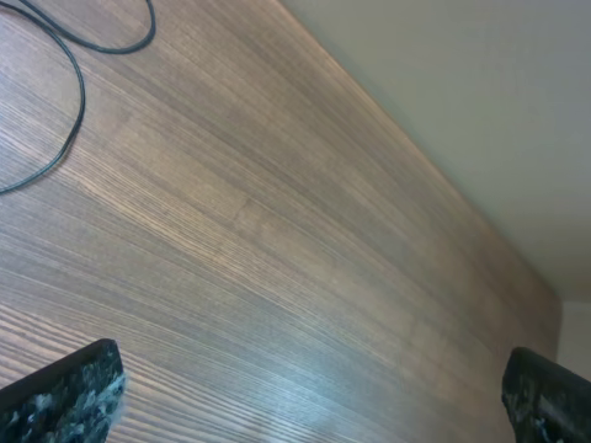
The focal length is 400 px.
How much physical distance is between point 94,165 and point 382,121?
1.492 ft

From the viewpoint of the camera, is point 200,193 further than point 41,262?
Yes

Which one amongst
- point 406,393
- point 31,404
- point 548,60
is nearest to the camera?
point 31,404

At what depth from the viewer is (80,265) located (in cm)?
40.3

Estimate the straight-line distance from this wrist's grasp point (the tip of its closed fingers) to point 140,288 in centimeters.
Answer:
37.8

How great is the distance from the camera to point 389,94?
66.3 centimetres

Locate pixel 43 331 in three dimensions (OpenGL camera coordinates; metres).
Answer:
(-0.232, -0.102, -0.380)

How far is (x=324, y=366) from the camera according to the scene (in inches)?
21.93

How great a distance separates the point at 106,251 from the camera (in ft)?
1.370

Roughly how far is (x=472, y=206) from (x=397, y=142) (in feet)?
0.814

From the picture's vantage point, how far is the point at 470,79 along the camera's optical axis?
0.572 m

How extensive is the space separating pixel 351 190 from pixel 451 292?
0.305 meters

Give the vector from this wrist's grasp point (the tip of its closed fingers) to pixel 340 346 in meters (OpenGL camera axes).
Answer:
(0.062, -0.148, -0.483)

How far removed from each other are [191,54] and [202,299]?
295mm

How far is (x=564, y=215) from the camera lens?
0.746 meters

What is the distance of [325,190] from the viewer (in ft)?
1.939

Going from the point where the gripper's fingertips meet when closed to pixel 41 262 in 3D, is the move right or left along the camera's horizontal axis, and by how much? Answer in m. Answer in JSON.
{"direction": "left", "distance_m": 0.242}

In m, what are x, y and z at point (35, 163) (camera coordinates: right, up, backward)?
(-0.246, 0.055, -0.390)

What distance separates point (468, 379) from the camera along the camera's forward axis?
29.44 inches

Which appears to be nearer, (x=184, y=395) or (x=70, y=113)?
(x=70, y=113)

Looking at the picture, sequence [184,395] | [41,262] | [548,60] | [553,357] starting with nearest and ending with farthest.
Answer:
[41,262] < [184,395] < [548,60] < [553,357]

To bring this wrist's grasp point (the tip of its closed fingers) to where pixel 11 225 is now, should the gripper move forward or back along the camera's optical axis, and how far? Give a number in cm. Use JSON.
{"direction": "forward", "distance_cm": 28.1}

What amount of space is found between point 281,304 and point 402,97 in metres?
0.395

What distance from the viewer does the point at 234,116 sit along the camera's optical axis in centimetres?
51.7

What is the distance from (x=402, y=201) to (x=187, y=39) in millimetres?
416

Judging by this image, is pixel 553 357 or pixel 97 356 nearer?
pixel 97 356

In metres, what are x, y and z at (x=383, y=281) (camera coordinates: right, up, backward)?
(0.144, -0.097, -0.642)
